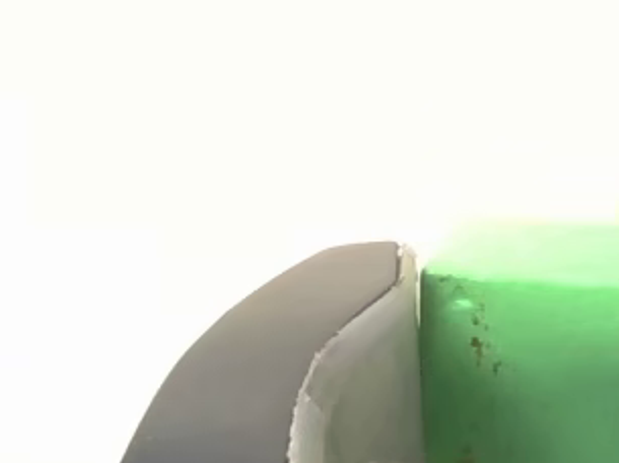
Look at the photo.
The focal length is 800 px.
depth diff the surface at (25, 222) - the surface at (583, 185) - 8.4cm
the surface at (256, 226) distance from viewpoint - 32.7cm
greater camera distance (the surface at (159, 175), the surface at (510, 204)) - the surface at (159, 175)
